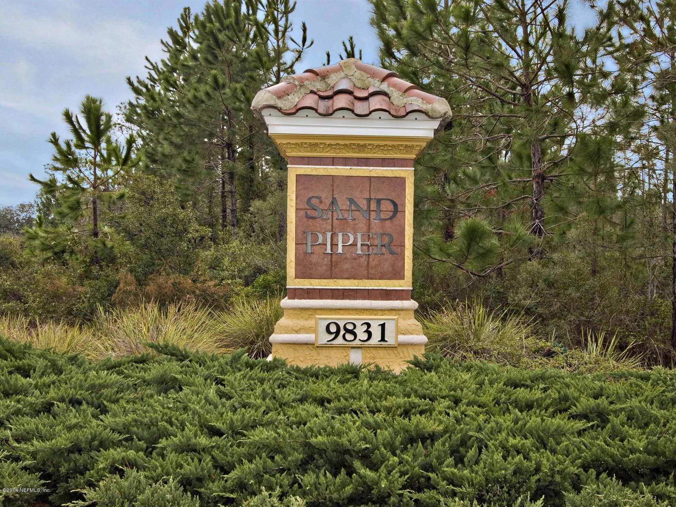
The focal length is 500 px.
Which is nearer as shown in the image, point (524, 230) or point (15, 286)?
point (524, 230)

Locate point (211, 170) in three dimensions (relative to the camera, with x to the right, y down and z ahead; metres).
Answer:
(-4.90, -3.21, 19.28)

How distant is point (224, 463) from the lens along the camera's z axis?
93.7 inches

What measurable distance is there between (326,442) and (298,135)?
9.70ft

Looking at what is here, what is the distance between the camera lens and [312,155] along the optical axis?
4.68 metres

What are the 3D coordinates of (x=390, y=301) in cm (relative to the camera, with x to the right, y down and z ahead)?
(50, 45, 472)

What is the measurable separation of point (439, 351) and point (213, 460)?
2.51 meters

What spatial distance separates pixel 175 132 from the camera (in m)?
18.2

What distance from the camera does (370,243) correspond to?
4.73 m

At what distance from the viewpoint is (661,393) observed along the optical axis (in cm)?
321

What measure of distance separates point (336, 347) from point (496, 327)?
8.94 feet

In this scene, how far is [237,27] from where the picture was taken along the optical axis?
1692 centimetres

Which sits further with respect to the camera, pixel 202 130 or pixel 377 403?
pixel 202 130

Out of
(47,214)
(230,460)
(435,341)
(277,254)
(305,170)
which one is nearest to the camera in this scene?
(230,460)

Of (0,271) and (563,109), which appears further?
(0,271)

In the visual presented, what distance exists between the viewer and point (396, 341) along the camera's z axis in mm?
4691

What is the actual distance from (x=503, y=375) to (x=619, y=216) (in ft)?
24.1

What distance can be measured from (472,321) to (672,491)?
14.3 feet

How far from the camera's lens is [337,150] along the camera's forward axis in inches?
184

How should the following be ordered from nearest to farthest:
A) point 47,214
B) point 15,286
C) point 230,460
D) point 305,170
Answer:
point 230,460, point 305,170, point 15,286, point 47,214

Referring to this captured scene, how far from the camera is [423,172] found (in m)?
9.21

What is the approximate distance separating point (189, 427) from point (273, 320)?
4064 millimetres

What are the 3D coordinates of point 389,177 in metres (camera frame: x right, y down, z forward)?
(0.49, -0.72, 4.71)
